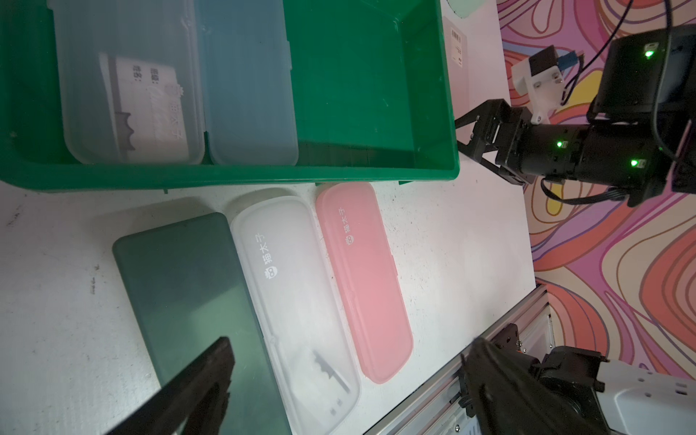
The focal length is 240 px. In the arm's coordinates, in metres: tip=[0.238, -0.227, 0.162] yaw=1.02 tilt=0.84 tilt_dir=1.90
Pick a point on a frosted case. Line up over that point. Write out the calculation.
Frosted case: pixel (274, 228)
Going straight down, the gripper lands at: (256, 298)
Offset right in the picture ~ 0.013 m
Offset up in the picture ~ 0.054 m
Picture right, in the arm's axes = (cos(yaw), sin(yaw)) = (cos(1.02), sin(1.02)) = (0.523, 0.852)
Picture up, in the arm's axes = (-sin(yaw), cos(yaw)) = (-0.852, 0.523)
Move = offset right * picture right + offset up * picture up = 0.013 * (0.523, 0.852) + 0.054 * (-0.852, 0.523) = (-0.039, 0.039) m
Target = tip + move = (0.238, -0.227) + (-0.039, 0.039) = (0.199, -0.188) m
Length of the move = sqrt((-0.039)**2 + 0.039**2) = 0.055 m
Lined up before the move (within 0.02 m)? 0.055 >= 0.02, so no
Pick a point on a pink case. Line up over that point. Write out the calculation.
Pink case: pixel (349, 215)
Going straight down, the gripper lands at: (256, 298)
Offset right in the picture ~ 0.093 m
Offset up in the picture ~ 0.071 m
Picture right, in the arm's axes = (cos(yaw), sin(yaw)) = (cos(1.02), sin(1.02)) = (0.523, 0.852)
Picture up, in the arm's axes = (-sin(yaw), cos(yaw)) = (-0.852, 0.523)
Move = offset right * picture right + offset up * picture up = 0.093 * (0.523, 0.852) + 0.071 * (-0.852, 0.523) = (-0.012, 0.116) m
Target = tip + move = (0.238, -0.227) + (-0.012, 0.116) = (0.226, -0.111) m
Length of the move = sqrt((-0.012)**2 + 0.116**2) = 0.117 m
Lined up before the move (within 0.02 m)? 0.117 >= 0.02, so no
